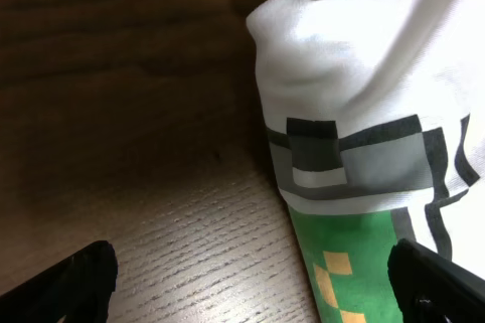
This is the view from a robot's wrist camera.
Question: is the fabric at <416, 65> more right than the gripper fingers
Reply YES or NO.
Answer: YES

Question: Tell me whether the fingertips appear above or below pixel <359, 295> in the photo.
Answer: above

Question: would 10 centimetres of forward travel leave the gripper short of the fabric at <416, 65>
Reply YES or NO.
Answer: NO

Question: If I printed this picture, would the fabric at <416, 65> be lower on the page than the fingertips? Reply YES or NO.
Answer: NO

